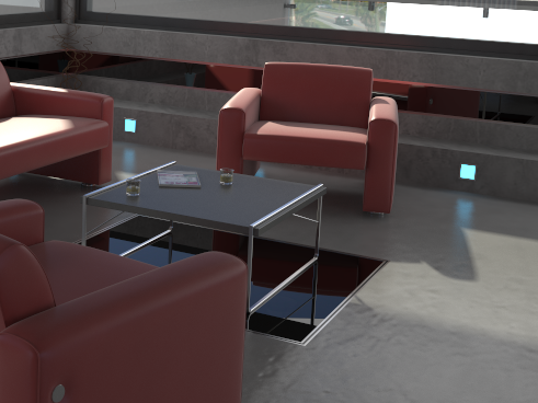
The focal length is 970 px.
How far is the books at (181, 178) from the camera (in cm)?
545.7
